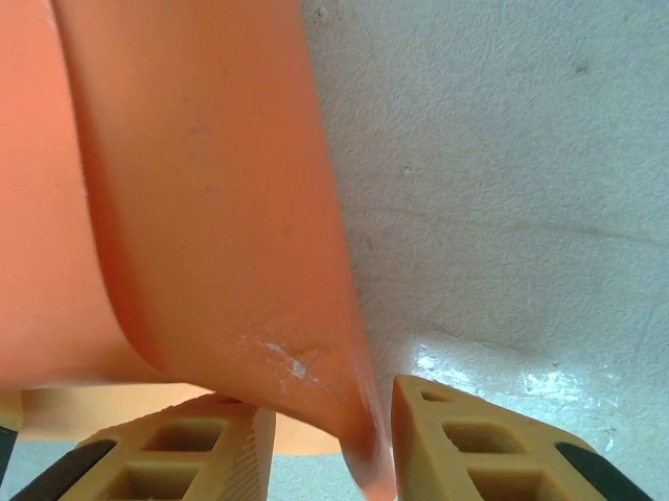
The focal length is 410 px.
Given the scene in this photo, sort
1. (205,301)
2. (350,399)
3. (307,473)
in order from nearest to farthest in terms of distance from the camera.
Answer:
1. (205,301)
2. (350,399)
3. (307,473)

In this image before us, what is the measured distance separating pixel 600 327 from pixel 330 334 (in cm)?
6.6

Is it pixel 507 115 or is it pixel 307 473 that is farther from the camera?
pixel 307 473

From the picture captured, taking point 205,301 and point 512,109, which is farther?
point 512,109

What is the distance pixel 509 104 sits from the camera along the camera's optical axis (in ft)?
0.303

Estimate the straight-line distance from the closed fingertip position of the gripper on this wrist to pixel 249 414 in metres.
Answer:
0.026

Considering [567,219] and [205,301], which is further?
[567,219]

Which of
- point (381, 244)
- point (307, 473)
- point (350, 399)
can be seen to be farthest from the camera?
point (307, 473)

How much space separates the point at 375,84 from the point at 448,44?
0.018 metres

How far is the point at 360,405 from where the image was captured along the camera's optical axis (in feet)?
0.281

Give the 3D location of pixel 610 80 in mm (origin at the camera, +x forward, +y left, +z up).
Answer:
(86, -59, 35)

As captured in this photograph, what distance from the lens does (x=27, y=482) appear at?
0.579 feet

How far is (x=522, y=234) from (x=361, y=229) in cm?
3.9

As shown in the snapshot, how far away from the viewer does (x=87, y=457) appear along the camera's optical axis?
0.060 metres

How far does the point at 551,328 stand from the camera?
0.100 meters

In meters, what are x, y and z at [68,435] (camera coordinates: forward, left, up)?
(0.147, 0.095, -0.068)

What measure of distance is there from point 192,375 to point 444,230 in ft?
0.224

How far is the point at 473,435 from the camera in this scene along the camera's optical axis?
7.3cm

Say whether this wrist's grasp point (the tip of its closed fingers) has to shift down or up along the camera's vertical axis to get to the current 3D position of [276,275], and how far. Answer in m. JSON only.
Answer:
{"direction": "up", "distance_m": 0.029}

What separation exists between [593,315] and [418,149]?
5.7cm

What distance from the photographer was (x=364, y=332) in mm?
113

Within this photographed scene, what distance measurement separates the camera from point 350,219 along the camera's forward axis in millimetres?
108

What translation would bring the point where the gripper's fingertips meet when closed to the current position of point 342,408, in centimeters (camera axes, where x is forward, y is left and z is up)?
(-1.3, -0.1, 0.2)

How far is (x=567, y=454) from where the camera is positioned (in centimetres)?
6.0

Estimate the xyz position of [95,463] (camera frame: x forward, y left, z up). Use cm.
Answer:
(5.9, 3.4, -3.1)

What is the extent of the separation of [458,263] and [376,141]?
0.121 ft

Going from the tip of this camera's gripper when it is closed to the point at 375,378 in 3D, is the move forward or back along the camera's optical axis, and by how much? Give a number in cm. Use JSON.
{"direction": "forward", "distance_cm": 2.3}
